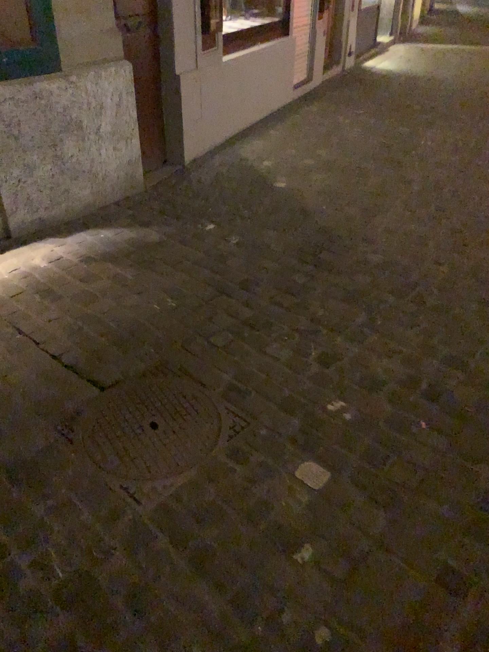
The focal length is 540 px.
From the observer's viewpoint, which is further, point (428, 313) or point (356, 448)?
point (428, 313)

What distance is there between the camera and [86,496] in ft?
5.18

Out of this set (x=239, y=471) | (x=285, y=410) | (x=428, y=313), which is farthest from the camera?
(x=428, y=313)

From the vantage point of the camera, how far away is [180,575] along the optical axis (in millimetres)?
1387

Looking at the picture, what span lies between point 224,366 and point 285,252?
3.52 feet

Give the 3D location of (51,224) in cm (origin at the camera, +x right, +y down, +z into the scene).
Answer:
(-110, -54, 310)

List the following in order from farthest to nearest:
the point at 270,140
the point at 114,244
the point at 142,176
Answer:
1. the point at 270,140
2. the point at 142,176
3. the point at 114,244

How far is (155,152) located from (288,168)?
1.08m

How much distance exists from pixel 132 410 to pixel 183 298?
0.77 meters

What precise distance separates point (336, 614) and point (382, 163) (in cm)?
383

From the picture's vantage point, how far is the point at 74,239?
303cm

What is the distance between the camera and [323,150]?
4.66 meters

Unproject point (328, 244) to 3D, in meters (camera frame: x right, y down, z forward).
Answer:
(0.49, -0.43, 3.09)

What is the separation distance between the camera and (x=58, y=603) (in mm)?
1308

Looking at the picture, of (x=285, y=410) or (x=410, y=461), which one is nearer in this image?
(x=410, y=461)

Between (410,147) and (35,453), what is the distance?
169 inches

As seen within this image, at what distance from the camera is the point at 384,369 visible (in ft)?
7.02

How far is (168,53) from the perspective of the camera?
3.66 metres

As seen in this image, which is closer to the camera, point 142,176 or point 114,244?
point 114,244

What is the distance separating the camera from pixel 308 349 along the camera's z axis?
2.23m

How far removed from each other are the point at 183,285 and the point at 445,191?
2310 mm

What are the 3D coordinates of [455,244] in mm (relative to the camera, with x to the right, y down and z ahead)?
(1235, -433, 3141)

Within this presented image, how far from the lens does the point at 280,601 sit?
1343 mm
